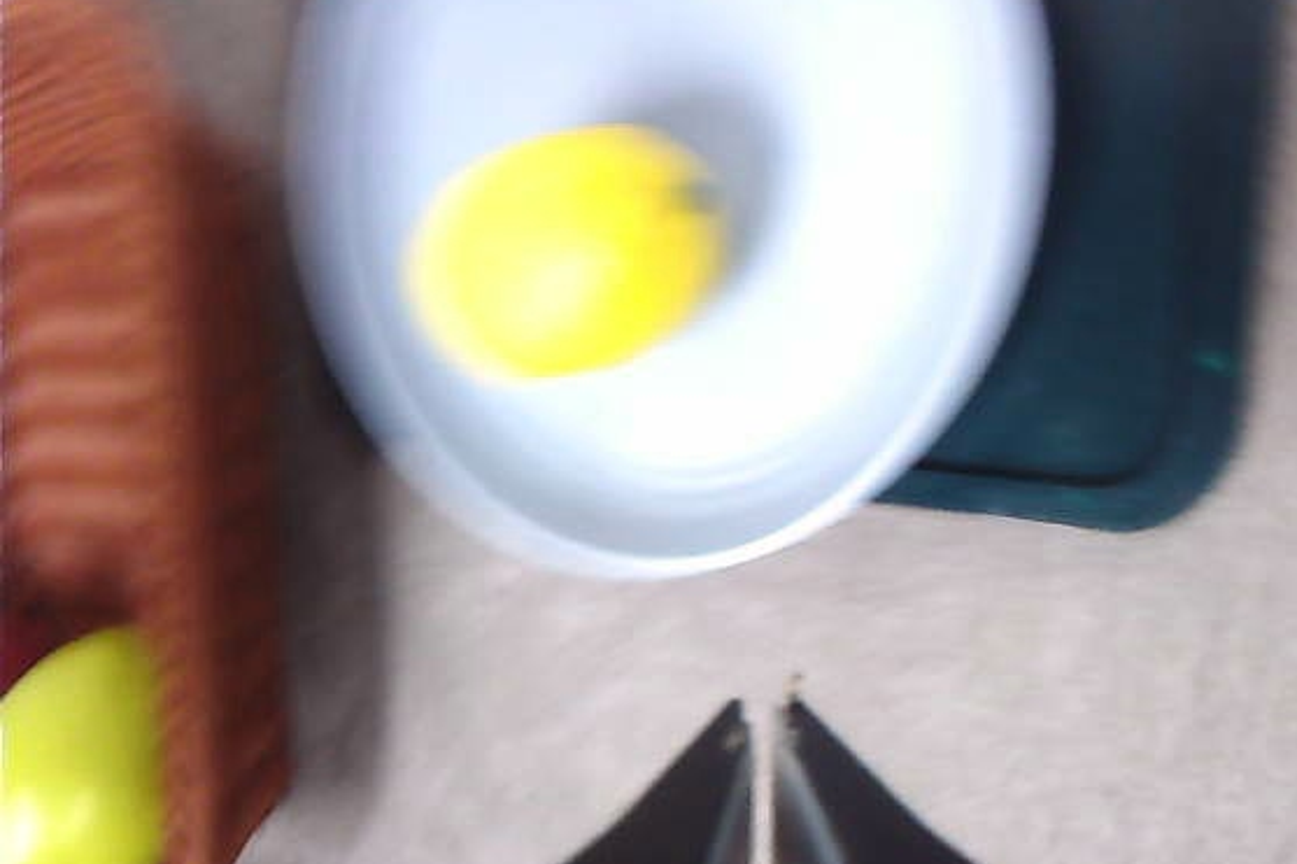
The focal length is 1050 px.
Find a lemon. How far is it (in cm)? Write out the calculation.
Pixel: (564, 248)
Edges: (523, 140), (603, 369)
Apparent span = sqrt((603 - 523)^2 + (369 - 140)^2) = 243 px
Physical span: about 5.0 cm
Depth = focal length * physical span / apparent span = 1050 * 5.0 / 243 = 21.6 cm
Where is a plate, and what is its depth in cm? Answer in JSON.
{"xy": [909, 248], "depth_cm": 23.3}
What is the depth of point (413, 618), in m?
0.335
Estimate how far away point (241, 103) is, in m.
0.338
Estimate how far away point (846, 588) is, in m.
0.266
